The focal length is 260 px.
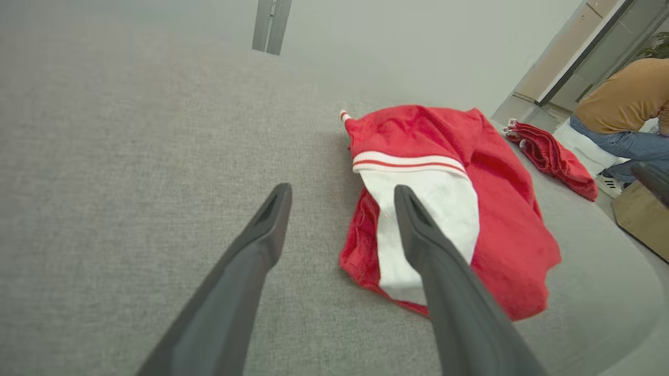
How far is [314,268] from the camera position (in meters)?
0.166

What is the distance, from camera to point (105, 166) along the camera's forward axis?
0.157 metres

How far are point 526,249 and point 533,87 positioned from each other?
415.8 cm

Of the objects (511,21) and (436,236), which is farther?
(511,21)

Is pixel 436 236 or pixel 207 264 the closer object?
pixel 436 236

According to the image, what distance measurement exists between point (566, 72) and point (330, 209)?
14.466ft

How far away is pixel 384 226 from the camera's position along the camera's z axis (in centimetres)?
15.9

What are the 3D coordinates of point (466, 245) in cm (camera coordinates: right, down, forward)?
(8.2, 4.1, 15.8)

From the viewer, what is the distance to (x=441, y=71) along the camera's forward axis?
2.932 feet

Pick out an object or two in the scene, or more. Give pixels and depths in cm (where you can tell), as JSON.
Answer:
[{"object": "garment", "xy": [470, 208], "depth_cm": 16.7}, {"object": "seated person", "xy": [622, 114]}]

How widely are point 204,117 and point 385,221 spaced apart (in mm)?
175

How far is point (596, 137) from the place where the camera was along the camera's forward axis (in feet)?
5.280

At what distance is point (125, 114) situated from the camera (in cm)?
19.0

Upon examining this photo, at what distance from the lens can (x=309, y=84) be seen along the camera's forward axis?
339 mm

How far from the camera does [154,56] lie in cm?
25.8

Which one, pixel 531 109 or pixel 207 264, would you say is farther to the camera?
pixel 531 109

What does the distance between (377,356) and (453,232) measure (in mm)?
88

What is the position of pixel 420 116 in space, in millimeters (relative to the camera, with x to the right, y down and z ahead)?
(75, -55, 222)
